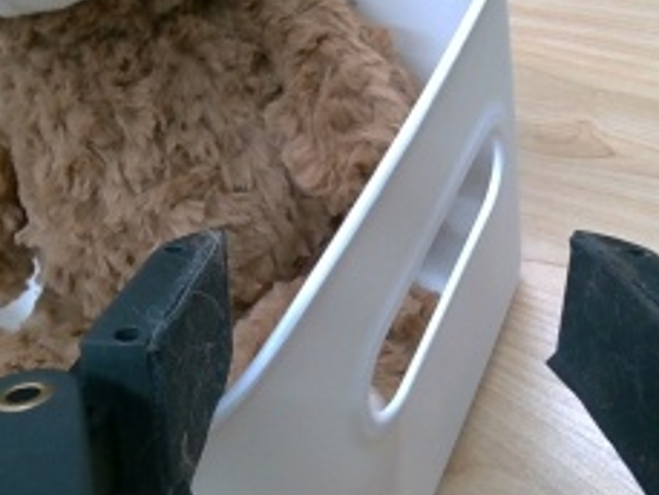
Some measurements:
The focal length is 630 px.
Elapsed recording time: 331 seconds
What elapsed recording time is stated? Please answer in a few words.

331 seconds

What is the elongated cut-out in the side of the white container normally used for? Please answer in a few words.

Gripping and carrying the container

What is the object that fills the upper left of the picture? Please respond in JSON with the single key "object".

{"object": "brown furry plush item"}

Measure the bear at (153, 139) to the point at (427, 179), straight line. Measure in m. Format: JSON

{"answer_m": 0.099}

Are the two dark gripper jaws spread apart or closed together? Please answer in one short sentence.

The gripper jaws are spread apart.

